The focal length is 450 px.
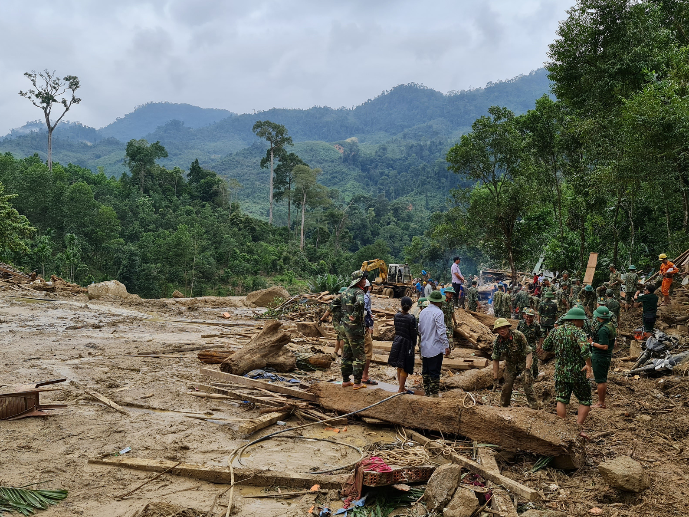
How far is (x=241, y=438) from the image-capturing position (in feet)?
19.7

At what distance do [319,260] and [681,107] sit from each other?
1574 inches

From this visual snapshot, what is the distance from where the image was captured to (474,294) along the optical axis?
17877 mm

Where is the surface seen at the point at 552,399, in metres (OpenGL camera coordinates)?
(3.78, -2.57, -7.93)

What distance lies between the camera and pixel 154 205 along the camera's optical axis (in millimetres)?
47079

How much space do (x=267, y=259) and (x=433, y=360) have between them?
35.4m

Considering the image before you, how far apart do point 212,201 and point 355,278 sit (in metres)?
49.3

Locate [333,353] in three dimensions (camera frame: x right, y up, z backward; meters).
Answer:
(-0.27, -2.39, -11.25)

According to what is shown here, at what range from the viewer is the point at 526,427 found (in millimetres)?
4863

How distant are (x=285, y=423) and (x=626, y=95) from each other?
17313mm

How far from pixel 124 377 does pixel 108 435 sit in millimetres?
2997

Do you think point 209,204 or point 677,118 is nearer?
point 677,118

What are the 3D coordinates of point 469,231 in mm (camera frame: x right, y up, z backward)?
(6358, 1360, -22741)

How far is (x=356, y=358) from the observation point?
7.28 meters

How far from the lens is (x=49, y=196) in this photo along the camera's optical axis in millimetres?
36469

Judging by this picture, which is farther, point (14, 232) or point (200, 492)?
point (14, 232)

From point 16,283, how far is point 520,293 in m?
23.9

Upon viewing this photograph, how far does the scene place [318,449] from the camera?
5696 millimetres

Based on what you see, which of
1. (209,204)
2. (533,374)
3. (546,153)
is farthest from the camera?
(209,204)

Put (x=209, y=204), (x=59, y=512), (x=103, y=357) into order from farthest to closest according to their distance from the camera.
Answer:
1. (x=209, y=204)
2. (x=103, y=357)
3. (x=59, y=512)

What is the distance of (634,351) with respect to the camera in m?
10.3

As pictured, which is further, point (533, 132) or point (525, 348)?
point (533, 132)

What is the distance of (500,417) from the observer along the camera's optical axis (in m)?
5.05
